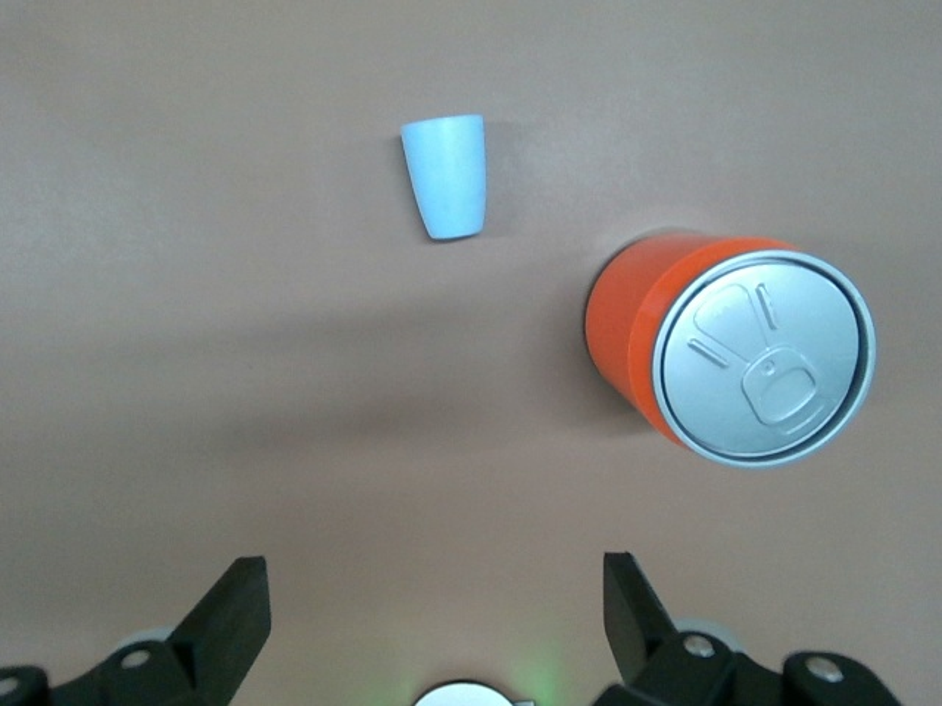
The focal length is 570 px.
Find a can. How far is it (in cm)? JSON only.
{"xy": [738, 341], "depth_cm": 40.9}
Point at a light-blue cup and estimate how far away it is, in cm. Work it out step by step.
Location: (446, 161)
Opposite edges: (441, 118), (454, 237)
Span in pixels = √((454 − 441)² + (237 − 118)²) = 120 px
Physical span ≈ 10.7 cm
Depth = focal length × physical span ÷ span in pixels = 570 × 10.7 ÷ 120 = 50.8 cm
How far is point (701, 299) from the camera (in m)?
0.404
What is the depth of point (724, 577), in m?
0.684
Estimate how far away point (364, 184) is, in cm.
57.8
